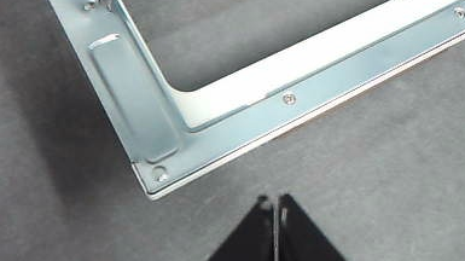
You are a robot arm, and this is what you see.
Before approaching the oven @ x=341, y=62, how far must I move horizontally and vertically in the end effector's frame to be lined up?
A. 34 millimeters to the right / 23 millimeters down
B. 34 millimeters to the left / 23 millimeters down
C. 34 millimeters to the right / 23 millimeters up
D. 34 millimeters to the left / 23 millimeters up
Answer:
A.
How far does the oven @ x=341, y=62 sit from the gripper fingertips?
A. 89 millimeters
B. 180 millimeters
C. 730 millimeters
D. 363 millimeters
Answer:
B.
